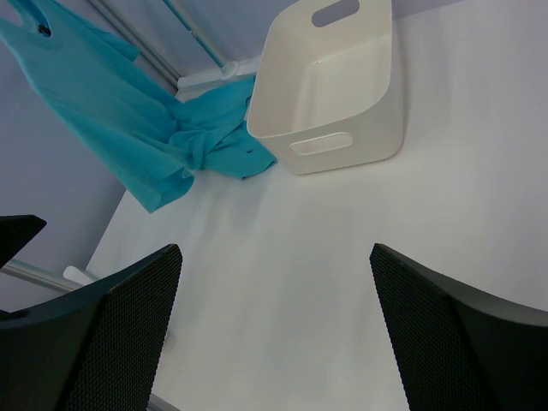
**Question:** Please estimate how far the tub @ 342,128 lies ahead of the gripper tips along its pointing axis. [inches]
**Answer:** 9.9 in or so.

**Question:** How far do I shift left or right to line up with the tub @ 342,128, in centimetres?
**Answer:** Around 8.2 cm right.

